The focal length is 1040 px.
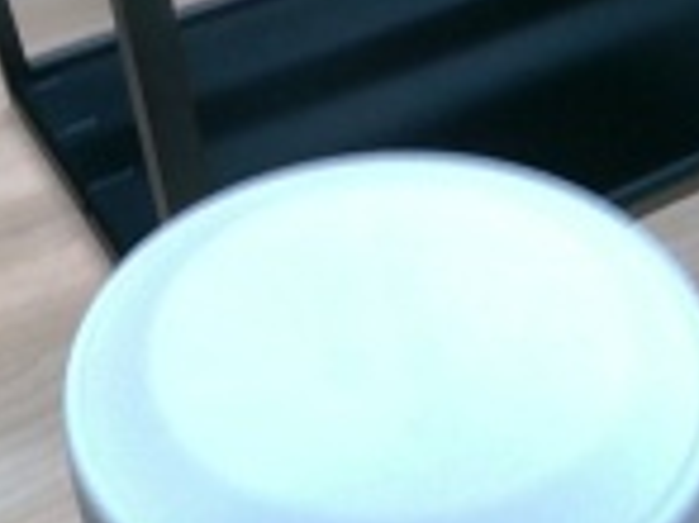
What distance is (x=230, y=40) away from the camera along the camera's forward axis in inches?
13.68

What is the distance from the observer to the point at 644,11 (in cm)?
33.8

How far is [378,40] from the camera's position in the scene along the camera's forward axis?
0.340 meters

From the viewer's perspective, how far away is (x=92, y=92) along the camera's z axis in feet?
1.043

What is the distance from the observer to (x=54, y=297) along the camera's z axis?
257 millimetres

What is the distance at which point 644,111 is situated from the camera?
293 mm

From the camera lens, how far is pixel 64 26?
0.376 metres

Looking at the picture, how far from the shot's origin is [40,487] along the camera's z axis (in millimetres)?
212

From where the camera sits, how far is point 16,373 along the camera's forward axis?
0.237 m
